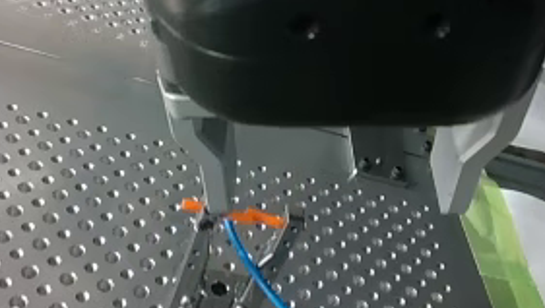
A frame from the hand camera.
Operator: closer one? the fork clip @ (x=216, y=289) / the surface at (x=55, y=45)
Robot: the fork clip @ (x=216, y=289)
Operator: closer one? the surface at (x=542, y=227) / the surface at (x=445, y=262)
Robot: the surface at (x=445, y=262)
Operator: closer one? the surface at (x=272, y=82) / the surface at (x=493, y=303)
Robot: the surface at (x=272, y=82)
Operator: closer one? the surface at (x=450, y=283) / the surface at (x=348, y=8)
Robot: the surface at (x=348, y=8)
